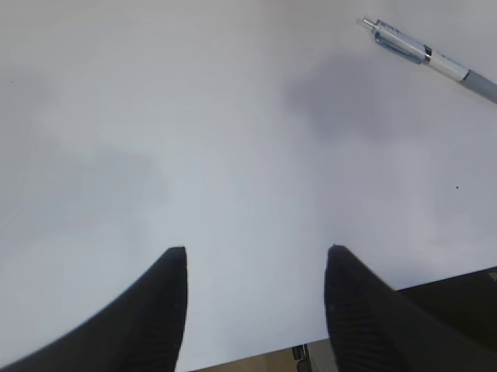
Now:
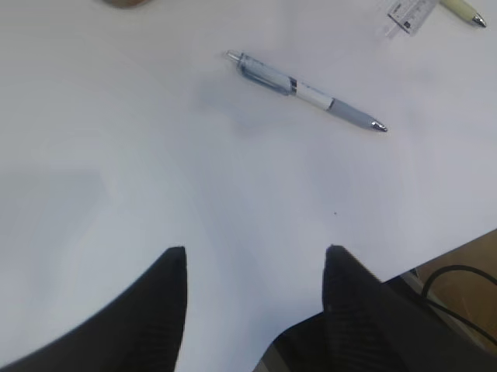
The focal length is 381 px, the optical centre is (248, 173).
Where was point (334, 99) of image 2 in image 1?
[470, 71]
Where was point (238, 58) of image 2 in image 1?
[374, 24]
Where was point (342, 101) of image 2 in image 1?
[478, 73]
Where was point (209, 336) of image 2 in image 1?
[314, 283]
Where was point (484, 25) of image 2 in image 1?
out of view
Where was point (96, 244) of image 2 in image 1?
[225, 183]
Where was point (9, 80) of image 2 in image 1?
[171, 35]
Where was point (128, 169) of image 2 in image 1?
[259, 121]
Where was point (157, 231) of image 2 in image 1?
[277, 180]
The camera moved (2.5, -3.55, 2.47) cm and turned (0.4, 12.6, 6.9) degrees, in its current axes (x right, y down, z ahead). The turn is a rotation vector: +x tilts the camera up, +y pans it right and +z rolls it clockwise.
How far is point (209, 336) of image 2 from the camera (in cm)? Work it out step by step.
Match in image 1: (314, 283)
Lens distortion: small
Corrected for the turn = (314, 283) rotated by (-0.4, -12.6, -6.9) degrees = (242, 280)
Shift in y = 280 - 336 = -56 px
Pixels from centre = 280 - 173 = 107 px
Depth = (focal length × move down - pixels from centre × move ahead) / shift = (381 × (-3.55) - 107 × 2.47) / (-56) = (-1352.55 - 264.29) / (-56) = -1616.84 / (-56) = 28.9 cm
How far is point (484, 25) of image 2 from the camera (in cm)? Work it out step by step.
Match in image 1: out of view, so can't triangulate
Depth ≈ 35.5 cm
